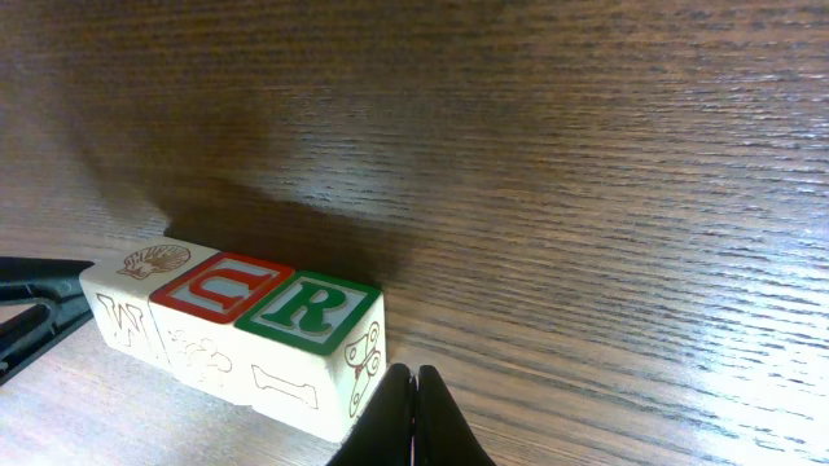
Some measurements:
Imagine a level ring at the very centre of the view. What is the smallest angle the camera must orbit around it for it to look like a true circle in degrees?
34 degrees
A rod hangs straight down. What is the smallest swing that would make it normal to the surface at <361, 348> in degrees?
89 degrees
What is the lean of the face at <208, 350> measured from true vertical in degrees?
88 degrees
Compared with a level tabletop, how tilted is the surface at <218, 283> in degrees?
90 degrees
